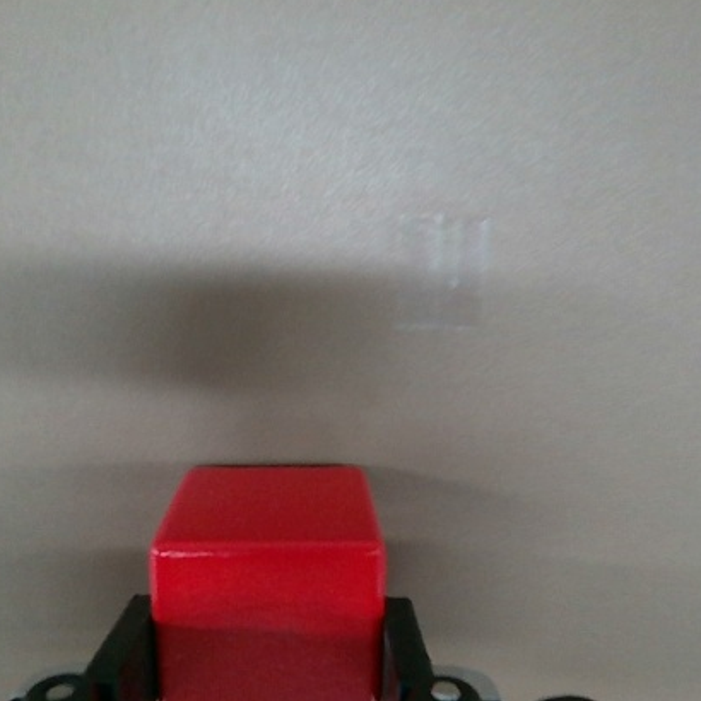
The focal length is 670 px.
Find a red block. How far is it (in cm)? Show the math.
Location: (267, 563)
Endpoints: (151, 604), (383, 604)
Size in pixels = 383 − 151 = 232 px
Real size ≈ 5.1 cm
Distance from the camera = focal length × real size ÷ size in pixels = 670 × 5.1 ÷ 232 = 14.7 cm
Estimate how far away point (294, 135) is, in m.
0.168
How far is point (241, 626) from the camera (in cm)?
14.5
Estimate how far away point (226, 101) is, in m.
0.166
